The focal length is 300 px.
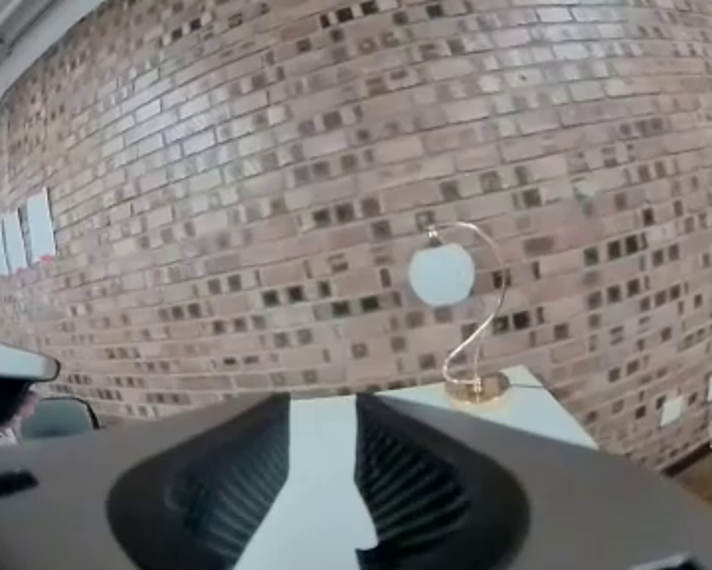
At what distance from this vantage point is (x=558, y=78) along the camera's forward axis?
615 mm

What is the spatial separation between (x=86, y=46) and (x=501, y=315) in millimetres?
1801

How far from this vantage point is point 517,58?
0.616m

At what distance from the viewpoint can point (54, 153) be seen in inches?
31.00

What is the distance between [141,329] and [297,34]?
1.074 meters

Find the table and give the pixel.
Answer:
(307,533)

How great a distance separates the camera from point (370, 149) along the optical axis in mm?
701

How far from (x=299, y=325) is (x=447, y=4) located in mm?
990

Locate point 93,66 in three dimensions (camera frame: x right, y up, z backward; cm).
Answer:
(-100.8, 82.5, -70.1)

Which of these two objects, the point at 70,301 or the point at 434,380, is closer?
the point at 434,380

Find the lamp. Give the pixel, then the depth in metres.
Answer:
(444, 276), 0.587 metres

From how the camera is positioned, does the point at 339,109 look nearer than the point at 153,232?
Yes

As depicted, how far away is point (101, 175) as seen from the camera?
0.784 meters

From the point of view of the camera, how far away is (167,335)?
34.28 inches

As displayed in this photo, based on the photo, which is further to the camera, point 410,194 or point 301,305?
point 301,305

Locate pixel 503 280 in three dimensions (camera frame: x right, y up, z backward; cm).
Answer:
(37.3, 0.6, -72.7)

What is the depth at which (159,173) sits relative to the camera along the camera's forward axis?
2.504ft

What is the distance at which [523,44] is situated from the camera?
605 millimetres

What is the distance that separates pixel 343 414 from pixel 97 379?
3.447 ft
